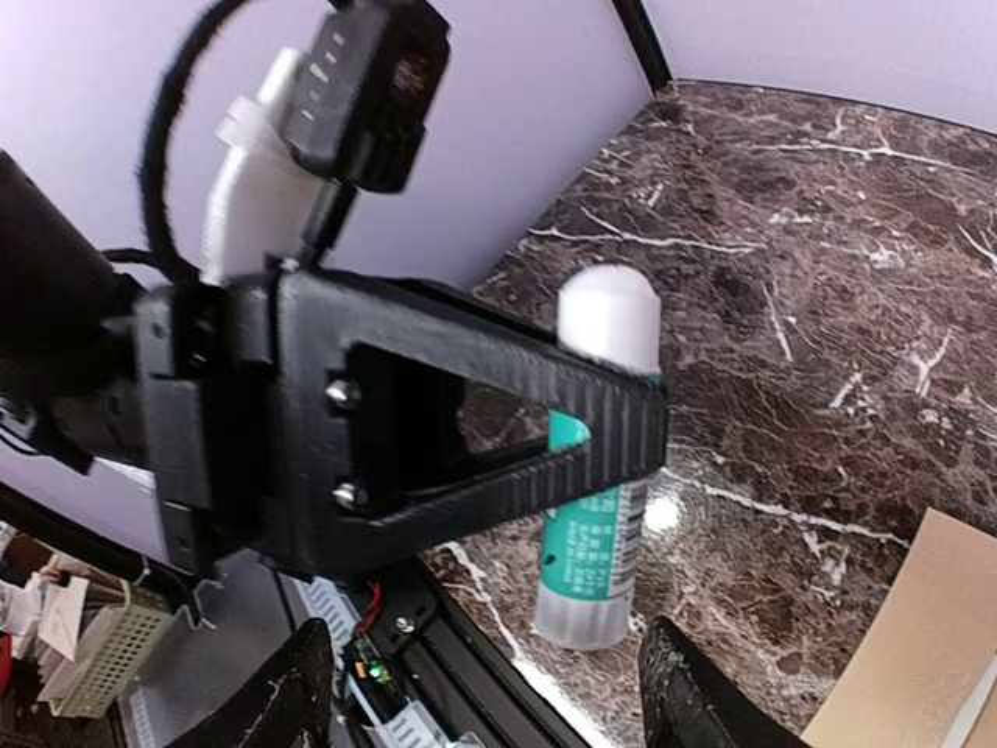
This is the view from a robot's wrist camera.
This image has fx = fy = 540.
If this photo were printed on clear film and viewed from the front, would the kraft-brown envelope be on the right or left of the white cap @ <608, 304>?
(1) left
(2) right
(2) right
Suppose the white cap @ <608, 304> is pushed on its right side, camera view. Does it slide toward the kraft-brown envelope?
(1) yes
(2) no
(2) no
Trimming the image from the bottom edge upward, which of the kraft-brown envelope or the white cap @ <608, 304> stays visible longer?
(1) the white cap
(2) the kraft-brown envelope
(1) the white cap
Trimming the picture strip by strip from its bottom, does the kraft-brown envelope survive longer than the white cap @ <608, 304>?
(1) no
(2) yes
(1) no
